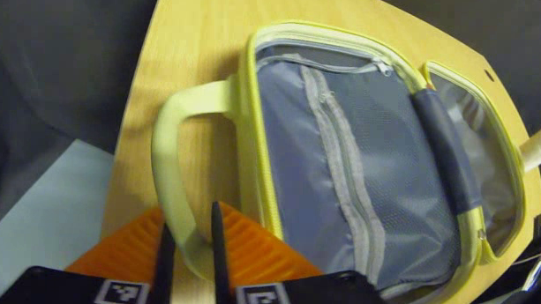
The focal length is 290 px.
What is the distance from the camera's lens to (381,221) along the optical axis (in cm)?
21.5

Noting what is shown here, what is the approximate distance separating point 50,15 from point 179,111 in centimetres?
47.8

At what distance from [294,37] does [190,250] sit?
23.1 cm

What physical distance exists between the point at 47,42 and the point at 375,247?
2.150 ft

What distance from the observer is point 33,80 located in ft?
1.46

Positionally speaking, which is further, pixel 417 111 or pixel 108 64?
pixel 108 64

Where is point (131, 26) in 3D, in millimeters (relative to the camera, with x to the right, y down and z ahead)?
(-299, -307, 503)

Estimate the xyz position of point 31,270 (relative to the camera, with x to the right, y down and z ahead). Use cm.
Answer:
(-6.8, 5.0, 5.8)

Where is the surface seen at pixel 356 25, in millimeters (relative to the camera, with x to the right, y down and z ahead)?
(161, -232, 430)

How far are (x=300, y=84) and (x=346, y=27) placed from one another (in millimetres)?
237

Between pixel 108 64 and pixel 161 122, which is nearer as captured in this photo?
pixel 161 122

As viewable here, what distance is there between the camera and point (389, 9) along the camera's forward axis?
576 millimetres

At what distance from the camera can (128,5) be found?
1.493ft

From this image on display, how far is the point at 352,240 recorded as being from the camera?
0.20 m

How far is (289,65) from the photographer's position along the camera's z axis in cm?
26.0

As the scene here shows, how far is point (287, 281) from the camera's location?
0.08 m

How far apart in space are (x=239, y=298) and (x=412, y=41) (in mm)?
618

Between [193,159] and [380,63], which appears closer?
[193,159]

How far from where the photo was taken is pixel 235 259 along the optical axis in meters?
0.10

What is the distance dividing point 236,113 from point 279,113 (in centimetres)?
4.9

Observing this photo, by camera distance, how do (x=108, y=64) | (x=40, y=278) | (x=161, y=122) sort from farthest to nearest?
(x=108, y=64) → (x=161, y=122) → (x=40, y=278)

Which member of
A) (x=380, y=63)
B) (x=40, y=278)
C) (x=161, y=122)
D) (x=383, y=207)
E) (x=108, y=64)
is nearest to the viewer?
(x=40, y=278)

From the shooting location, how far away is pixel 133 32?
1.700ft
